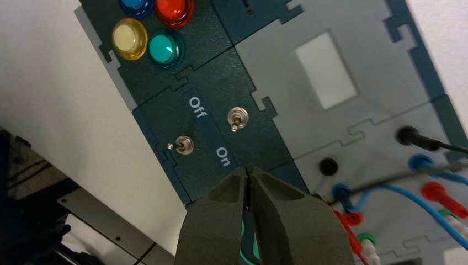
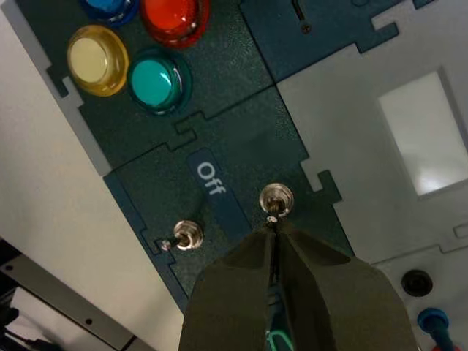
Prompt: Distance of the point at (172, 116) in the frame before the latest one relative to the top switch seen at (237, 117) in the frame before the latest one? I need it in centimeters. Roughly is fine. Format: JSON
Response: {"answer_cm": 6}

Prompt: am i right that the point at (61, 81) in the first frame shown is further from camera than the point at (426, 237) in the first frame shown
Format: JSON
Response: {"answer": true}

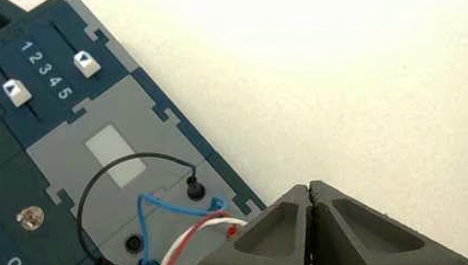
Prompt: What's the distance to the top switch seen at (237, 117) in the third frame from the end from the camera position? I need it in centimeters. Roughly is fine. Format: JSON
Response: {"answer_cm": 19}

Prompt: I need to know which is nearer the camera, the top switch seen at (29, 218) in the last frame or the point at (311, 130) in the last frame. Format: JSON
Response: {"answer": "top switch seen at (29, 218) in the last frame"}

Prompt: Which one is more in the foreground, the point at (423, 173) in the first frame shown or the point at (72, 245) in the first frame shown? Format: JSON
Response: {"answer": "point at (423, 173) in the first frame shown"}

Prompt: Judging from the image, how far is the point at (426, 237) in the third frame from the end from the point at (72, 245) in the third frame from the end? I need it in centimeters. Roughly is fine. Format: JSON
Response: {"answer_cm": 60}

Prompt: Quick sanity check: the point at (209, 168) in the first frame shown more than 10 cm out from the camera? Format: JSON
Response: {"answer": true}

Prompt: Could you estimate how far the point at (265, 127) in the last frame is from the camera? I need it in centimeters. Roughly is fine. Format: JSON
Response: {"answer_cm": 46}

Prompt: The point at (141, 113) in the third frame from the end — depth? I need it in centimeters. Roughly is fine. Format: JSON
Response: {"answer_cm": 21}

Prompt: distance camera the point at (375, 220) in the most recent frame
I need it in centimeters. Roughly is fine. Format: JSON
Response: {"answer_cm": 10}

